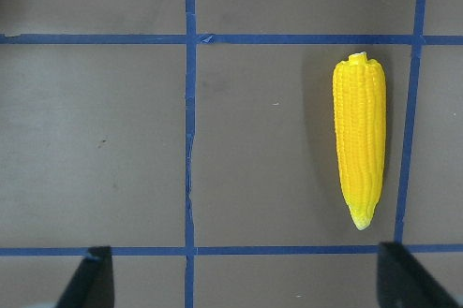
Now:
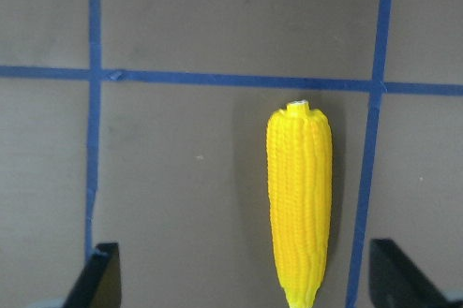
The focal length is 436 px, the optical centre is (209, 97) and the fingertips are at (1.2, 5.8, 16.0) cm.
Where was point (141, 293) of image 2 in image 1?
[231, 217]
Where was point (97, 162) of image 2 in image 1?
[193, 111]
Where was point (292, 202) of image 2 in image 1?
[357, 132]
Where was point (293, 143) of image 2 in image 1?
[357, 85]
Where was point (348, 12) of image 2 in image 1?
out of view
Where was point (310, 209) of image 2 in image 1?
[371, 137]
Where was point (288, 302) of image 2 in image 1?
[352, 217]
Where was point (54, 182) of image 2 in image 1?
[160, 129]
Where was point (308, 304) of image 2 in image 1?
[369, 216]
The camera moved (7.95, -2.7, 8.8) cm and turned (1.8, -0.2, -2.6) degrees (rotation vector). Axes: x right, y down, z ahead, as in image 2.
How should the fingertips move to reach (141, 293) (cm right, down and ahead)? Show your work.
Match in image 1: (231, 217)
Lens distortion: small
With the camera's turn undone = (231, 217) rotated by (-1.8, 0.2, 2.6) degrees = (227, 233)
Parallax in x = 227 - 141 = 86 px
Pixels from centre = 227 - 209 = 18 px
Depth = (focal length * move right - pixels from centre * move ahead) / parallax = (436 * 7.95 - 18 * 8.8) / 86 = (3466.2 - 158.4) / 86 = 3307.8 / 86 = 38.5 cm
Right of the camera = (x - centre x) * depth / focal length = (141 - 209) * 38.5 / 436 = -6.0 cm
Down from the camera = (y - centre y) * depth / focal length = (293 - 97) * 38.5 / 436 = 17.3 cm
Offset = (right, down, depth) - fingertips = (-6.0, 17.3, 38.5) - (1.2, 5.8, 16.0) = (-7.2, 11.5, 22.5) cm
Between the fingers? no
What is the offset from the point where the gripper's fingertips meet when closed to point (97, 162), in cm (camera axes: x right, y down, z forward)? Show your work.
Match in image 1: (193, 111)
Lens distortion: small
With the camera's turn undone = (193, 111) rotated by (-1.8, 0.2, 2.6) degrees = (194, 124)
Parallax in x = 194 - 97 = 97 px
Pixels from centre = 194 - 209 = -15 px
Depth = (focal length * move right - pixels from centre * move ahead) / parallax = (436 * 7.95 - (-15) * 8.8) / 97 = (3466.2 - (-132)) / 97 = 3598.2 / 97 = 37.1 cm
Right of the camera = (x - centre x) * depth / focal length = (97 - 209) * 37.1 / 436 = -9.5 cm
Down from the camera = (y - centre y) * depth / focal length = (162 - 97) * 37.1 / 436 = 5.5 cm
Offset = (right, down, depth) - fingertips = (-9.5, 5.5, 37.1) - (1.2, 5.8, 16.0) = (-10.7, -0.3, 21.1) cm
Between the fingers? no
